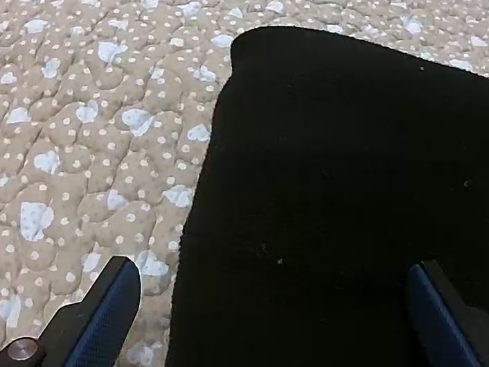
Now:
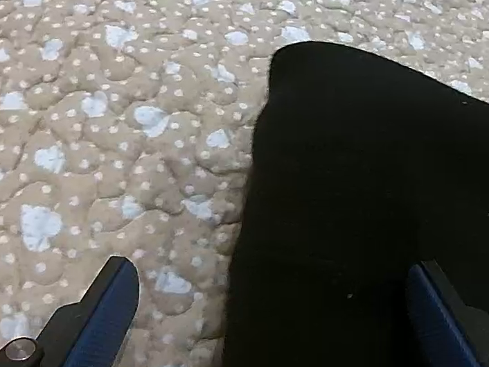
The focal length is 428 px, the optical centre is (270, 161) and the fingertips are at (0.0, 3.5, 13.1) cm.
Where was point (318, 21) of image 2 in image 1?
[306, 17]
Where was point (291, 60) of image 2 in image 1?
[249, 44]
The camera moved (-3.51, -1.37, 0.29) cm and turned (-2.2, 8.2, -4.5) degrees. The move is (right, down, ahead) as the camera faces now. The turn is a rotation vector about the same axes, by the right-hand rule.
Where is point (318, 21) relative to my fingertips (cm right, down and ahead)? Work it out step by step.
Same point in image 1: (306, 17)
Lens distortion: small
Without the rotation = (306, 17) rotated by (2.2, -8.2, 4.5) degrees = (257, 0)
Parallax in x = 257 - 318 = -61 px
Pixels from centre = 257 - 270 = -13 px
Depth = (focal length * move right - pixels from centre * move ahead) / parallax = (428 * (-3.51) - (-13) * 0.29) / (-61) = (-1502.28 - (-3.77)) / (-61) = -1498.51 / (-61) = 24.6 cm
Right of the camera: about 2.8 cm
Down from the camera: about -8.3 cm
From the fingertips = (right, down, depth) - fingertips = (2.8, -8.3, 24.6) - (0.0, 3.5, 13.1) = (2.8, -11.8, 11.5) cm
Would the fingertips close on that exact spot? no
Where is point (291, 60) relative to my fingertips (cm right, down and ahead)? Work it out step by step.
Same point in image 1: (249, 44)
Lens distortion: small
Without the rotation = (249, 44) rotated by (2.2, -8.2, 4.5) degrees = (196, 20)
Parallax in x = 196 - 291 = -95 px
Pixels from centre = 196 - 270 = -74 px
Depth = (focal length * move right - pixels from centre * move ahead) / parallax = (428 * (-3.51) - (-74) * 0.29) / (-95) = (-1502.28 - (-21.46)) / (-95) = -1480.82 / (-95) = 15.6 cm
Right of the camera = (x - centre x) * depth / focal length = (291 - 270) * 15.6 / 428 = 0.8 cm
Down from the camera = (y - centre y) * depth / focal length = (60 - 161) * 15.6 / 428 = -3.7 cm
From the fingertips = (right, down, depth) - fingertips = (0.8, -3.7, 15.6) - (0.0, 3.5, 13.1) = (0.8, -7.2, 2.5) cm
Would the fingertips close on that exact spot? no
